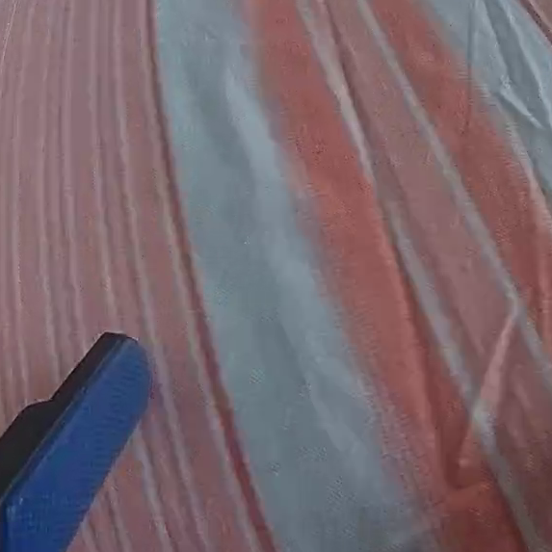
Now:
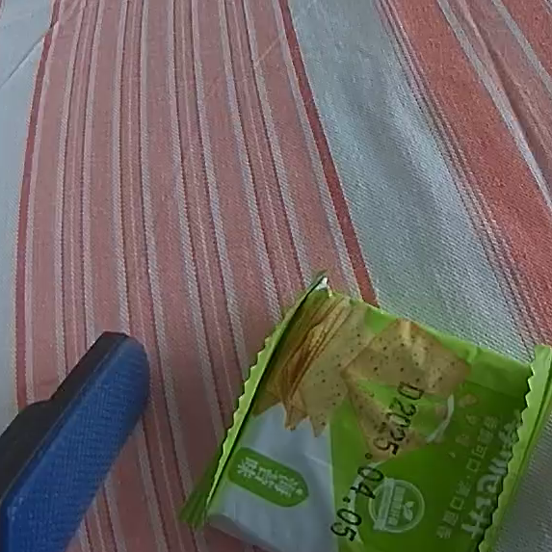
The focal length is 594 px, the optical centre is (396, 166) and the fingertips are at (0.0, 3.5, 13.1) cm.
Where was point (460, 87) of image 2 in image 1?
[296, 59]
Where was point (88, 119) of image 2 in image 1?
out of view
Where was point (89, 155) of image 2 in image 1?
out of view
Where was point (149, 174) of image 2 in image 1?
[19, 161]
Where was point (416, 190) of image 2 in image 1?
[239, 161]
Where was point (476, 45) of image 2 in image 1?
[319, 18]
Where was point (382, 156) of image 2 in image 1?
[213, 130]
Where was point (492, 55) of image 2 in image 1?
[333, 26]
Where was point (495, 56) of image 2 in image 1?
[336, 27]
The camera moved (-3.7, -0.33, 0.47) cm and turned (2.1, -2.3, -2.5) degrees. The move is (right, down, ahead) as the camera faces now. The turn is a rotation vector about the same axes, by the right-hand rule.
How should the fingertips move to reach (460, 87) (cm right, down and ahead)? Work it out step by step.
In image 1: (296, 59)
Lens distortion: small
With the camera's turn undone = (296, 59) rotated by (-2.1, 2.3, 2.5) degrees = (325, 78)
Parallax in x = 325 - 460 = -135 px
Pixels from centre = 325 - 396 = -71 px
Depth = (focal length * move right - pixels from centre * move ahead) / parallax = (594 * (-3.7) - (-71) * 0.47) / (-135) = (-2197.8 - (-33.37)) / (-135) = -2164.43 / (-135) = 16.0 cm
Right of the camera = (x - centre x) * depth / focal length = (460 - 396) * 16.0 / 594 = 1.7 cm
Down from the camera = (y - centre y) * depth / focal length = (87 - 166) * 16.0 / 594 = -2.1 cm
Offset = (right, down, depth) - fingertips = (1.7, -2.1, 16.0) - (0.0, 3.5, 13.1) = (1.7, -5.6, 2.9) cm
Between the fingers? no
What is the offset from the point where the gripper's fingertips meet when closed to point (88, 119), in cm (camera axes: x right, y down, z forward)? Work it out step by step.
In image 1: out of view, so can't triangulate
Estimated depth ~ 15.1 cm
Right of the camera ~ -8.7 cm
Down from the camera ~ -1.3 cm
Offset = (right, down, depth) - fingertips = (-8.7, -1.3, 15.1) - (0.0, 3.5, 13.1) = (-8.7, -4.8, 2.0) cm
Between the fingers? no
